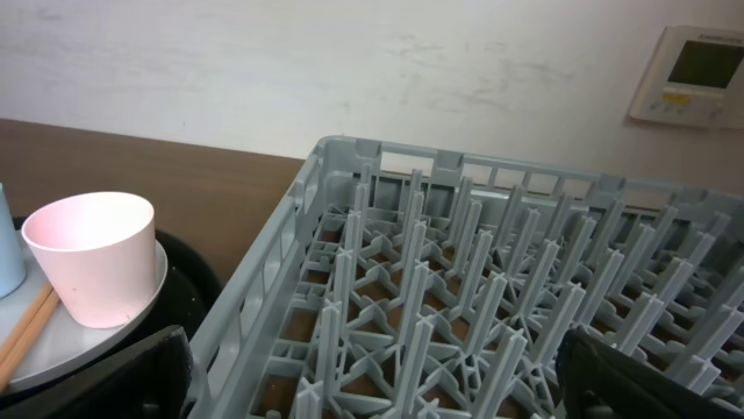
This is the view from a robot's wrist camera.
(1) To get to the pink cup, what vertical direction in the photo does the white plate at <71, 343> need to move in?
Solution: up
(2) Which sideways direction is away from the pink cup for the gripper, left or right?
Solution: right
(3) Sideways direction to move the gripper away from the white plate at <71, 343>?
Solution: right
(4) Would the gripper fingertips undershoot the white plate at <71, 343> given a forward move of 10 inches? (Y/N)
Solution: N
